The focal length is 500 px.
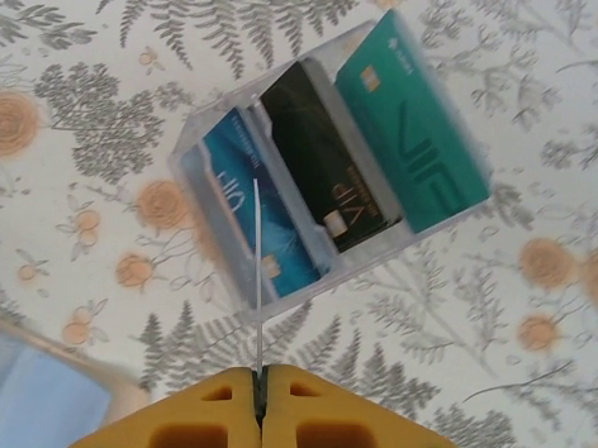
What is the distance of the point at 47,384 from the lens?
0.248m

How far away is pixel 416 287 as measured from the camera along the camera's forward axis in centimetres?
28.0

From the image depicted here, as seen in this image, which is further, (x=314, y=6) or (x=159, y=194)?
(x=314, y=6)

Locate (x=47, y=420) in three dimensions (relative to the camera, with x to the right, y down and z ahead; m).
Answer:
(-0.128, 0.100, 0.245)

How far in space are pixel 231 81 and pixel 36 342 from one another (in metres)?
0.181

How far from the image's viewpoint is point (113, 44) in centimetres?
28.9

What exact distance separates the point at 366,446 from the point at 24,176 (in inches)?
10.42

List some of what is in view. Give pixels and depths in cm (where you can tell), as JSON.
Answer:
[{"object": "thin card", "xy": [286, 248], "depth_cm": 23.5}, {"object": "clear stand", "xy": [191, 180]}]

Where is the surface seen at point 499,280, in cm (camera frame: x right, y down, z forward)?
(11.0, 3.1, 28.6)

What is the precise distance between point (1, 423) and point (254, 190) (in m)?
0.174

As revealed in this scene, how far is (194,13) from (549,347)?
28.0 centimetres

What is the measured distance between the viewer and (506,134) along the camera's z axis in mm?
303

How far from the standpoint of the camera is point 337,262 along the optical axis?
227mm

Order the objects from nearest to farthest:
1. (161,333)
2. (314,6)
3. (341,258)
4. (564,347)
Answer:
1. (341,258)
2. (161,333)
3. (564,347)
4. (314,6)

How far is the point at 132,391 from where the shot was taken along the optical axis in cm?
25.5

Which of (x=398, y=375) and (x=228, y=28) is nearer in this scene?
(x=398, y=375)

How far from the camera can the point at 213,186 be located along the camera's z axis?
0.790 feet

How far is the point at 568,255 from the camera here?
0.293m
